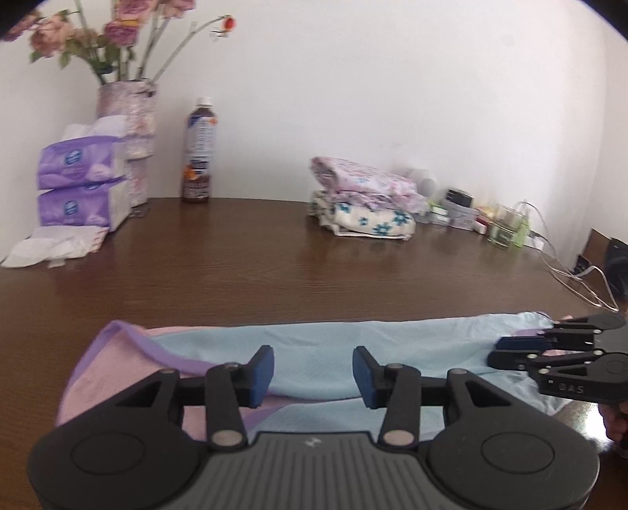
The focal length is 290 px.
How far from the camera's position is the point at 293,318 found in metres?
0.258

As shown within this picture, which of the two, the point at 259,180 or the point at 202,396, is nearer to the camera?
the point at 202,396

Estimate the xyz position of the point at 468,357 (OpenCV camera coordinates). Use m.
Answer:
(0.140, 0.067, 0.233)

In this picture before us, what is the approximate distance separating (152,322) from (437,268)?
1.292 ft

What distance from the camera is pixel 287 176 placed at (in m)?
0.622

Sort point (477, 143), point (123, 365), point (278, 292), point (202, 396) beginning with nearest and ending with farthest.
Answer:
point (202, 396)
point (123, 365)
point (278, 292)
point (477, 143)

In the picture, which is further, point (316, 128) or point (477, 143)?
point (477, 143)

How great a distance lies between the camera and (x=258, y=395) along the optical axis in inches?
3.87

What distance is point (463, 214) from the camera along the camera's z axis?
0.725 m

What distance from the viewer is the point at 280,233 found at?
1.444 feet

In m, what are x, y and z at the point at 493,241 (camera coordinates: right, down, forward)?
(0.492, -0.116, 0.686)

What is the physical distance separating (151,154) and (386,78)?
1.801 ft

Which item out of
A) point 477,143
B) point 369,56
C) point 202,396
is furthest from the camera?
point 477,143

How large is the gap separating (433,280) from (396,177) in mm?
226

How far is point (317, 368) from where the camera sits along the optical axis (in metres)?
0.200

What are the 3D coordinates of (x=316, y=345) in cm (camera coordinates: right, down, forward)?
(0.2, 4.7, 21.9)

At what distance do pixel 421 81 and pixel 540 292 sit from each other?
0.574 m

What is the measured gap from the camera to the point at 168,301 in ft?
0.808

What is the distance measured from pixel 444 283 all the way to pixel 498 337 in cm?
13.3

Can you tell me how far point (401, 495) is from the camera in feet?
0.139

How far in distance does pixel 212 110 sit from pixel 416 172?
1.648 ft

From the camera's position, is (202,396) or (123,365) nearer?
(202,396)

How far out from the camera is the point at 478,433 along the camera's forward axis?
55mm
